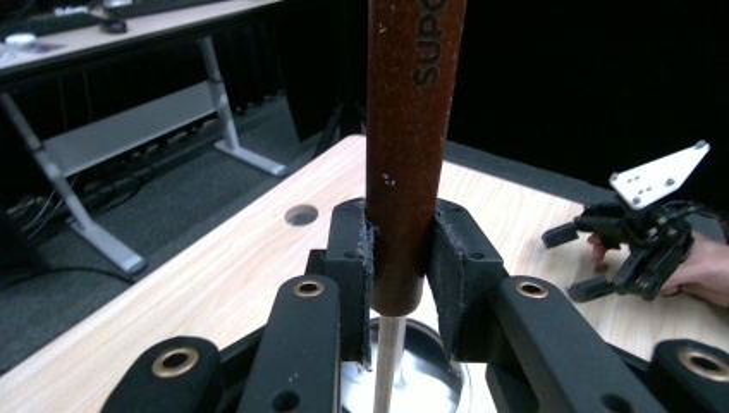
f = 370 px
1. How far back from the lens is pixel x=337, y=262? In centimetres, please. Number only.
7.5
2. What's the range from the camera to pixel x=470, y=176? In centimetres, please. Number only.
62.4
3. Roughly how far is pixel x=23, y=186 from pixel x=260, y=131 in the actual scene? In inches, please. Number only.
42.7
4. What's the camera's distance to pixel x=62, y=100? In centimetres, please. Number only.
151.7
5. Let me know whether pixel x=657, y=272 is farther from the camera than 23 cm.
yes
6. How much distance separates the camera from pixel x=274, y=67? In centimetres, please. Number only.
236.1
